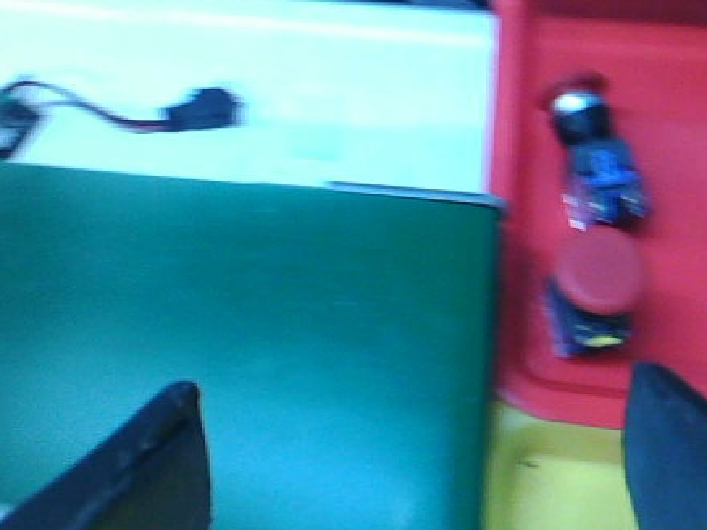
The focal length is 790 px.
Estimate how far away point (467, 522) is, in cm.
29.6
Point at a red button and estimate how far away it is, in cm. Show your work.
Position in the image: (599, 269)
Edges: (554, 269), (643, 269)
Apparent span = 643 - 554 = 89 px
True span ~ 3.5 cm
Distance from the camera = focal length * true span / apparent span = 790 * 3.5 / 89 = 31.1 cm
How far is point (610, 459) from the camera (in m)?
0.362
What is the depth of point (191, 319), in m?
0.332
